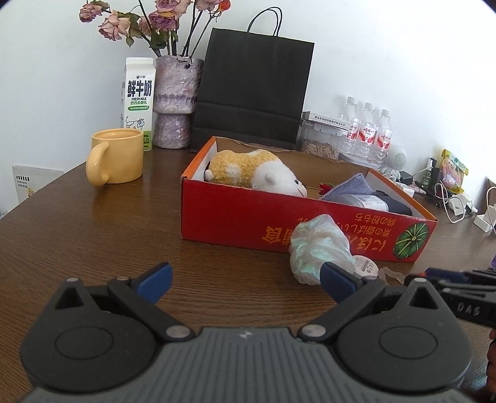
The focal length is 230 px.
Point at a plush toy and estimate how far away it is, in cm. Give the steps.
Position in the image: (259, 170)
Opposite edges: (210, 161), (294, 175)
Size in pixels = √((294 - 210)² + (175 - 161)²) = 85 px
True size ≈ 11.4 cm
Depth = focal length × true size / size in pixels = 230 × 11.4 / 85 = 30.8 cm
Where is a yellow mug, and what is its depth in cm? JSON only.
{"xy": [114, 160], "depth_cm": 31.9}
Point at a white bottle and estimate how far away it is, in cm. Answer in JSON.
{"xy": [348, 113], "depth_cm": 59.1}
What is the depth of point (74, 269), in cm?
16.9
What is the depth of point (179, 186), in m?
0.368
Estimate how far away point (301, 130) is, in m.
0.560
